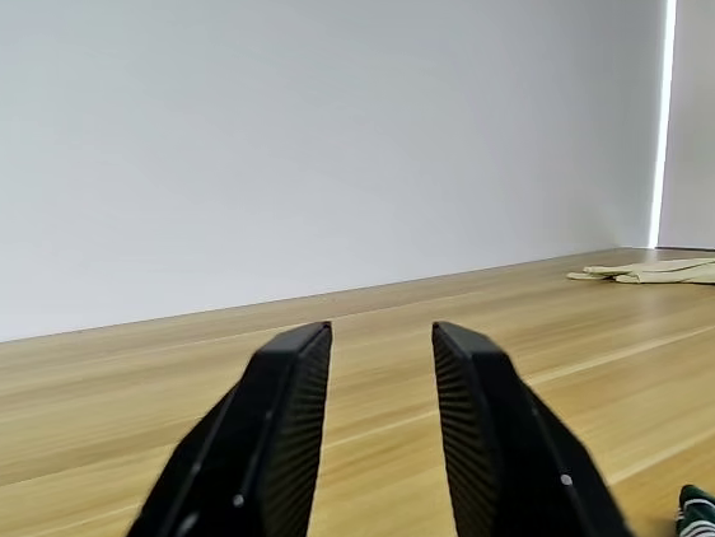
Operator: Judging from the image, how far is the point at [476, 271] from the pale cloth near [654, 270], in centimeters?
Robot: 30.5 centimeters
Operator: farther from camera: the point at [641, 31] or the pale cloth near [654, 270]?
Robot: the point at [641, 31]
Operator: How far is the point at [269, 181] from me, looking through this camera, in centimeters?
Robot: 63.1 centimeters
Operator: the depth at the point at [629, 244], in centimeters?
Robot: 94.8 centimeters
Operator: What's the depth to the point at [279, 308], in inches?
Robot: 24.2 inches
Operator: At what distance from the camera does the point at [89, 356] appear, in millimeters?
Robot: 458 millimeters
